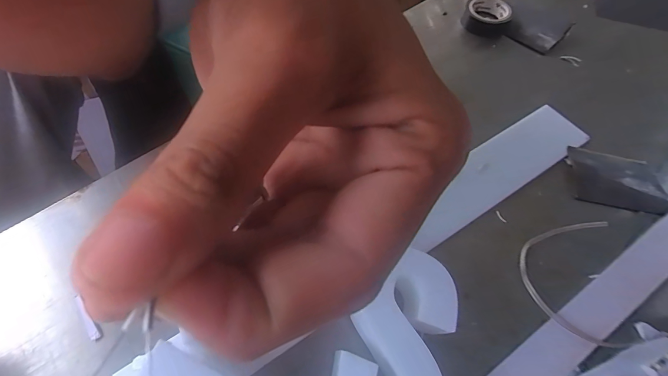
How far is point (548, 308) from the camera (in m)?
0.256
